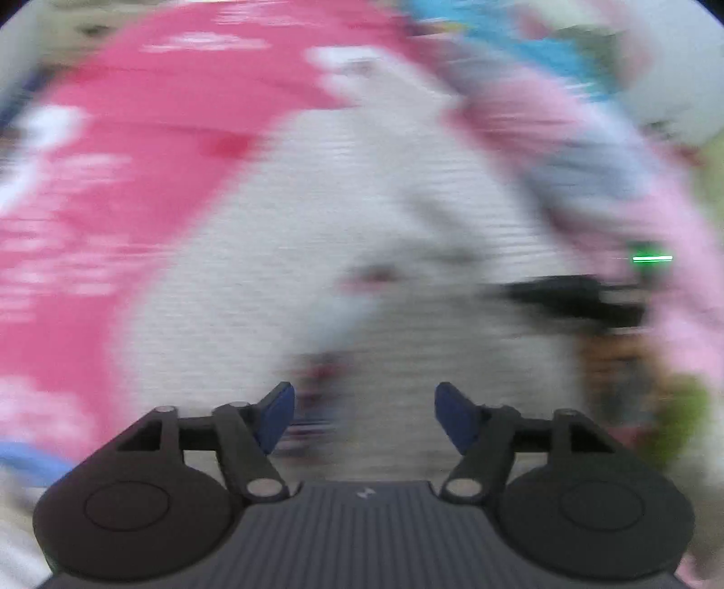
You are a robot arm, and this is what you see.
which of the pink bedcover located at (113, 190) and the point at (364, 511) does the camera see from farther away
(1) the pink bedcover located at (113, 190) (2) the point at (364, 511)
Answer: 1
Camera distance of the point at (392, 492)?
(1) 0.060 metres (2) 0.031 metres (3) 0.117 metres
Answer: 1
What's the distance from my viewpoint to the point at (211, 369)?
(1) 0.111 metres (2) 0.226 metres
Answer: 2
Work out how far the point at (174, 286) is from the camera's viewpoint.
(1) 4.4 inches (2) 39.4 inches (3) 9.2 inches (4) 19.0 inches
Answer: 3
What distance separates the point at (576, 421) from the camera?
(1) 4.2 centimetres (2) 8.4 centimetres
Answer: 2
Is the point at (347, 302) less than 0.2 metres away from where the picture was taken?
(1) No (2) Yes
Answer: 1
